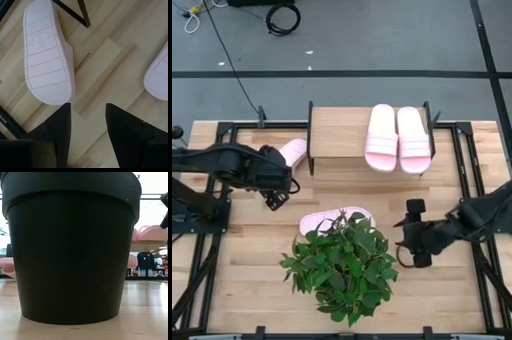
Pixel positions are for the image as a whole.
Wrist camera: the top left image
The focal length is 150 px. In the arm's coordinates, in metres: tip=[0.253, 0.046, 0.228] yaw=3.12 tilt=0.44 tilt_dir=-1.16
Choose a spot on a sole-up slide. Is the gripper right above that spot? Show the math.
Sole-up slide: at (47, 51)
Where the gripper would land: (100, 98)
Offset right in the image ≈ -0.103 m
Offset up in the image ≈ 0.098 m
Image right, in the arm's axes = (cos(yaw), sin(yaw)) = (cos(3.12), sin(3.12)) = (-1.000, 0.022)
Image up, in the arm's axes = (-sin(yaw), cos(yaw)) = (-0.022, -1.000)
Move = offset right · image right + offset up · image up = -0.103 · (-1.000, 0.022) + 0.098 · (-0.022, -1.000) = (0.101, -0.100) m
Target = tip + move = (0.253, 0.046) + (0.101, -0.100) = (0.354, -0.054) m
Distance to move = √(0.101² + (-0.100)²) = 0.142 m
Lined up (within 0.02 m)? 0.142 ≥ 0.02, so no
